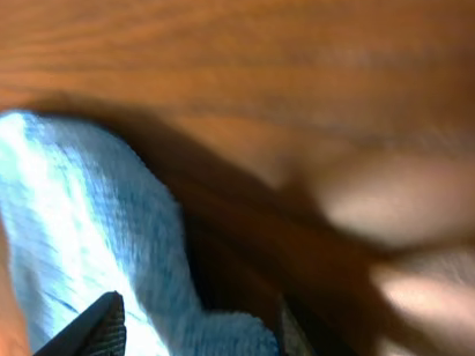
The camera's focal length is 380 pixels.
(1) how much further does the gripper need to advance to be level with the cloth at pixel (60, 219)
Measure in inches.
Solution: 4.3 inches
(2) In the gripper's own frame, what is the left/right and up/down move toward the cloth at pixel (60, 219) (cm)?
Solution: 7.7 centimetres left, 3.4 centimetres down
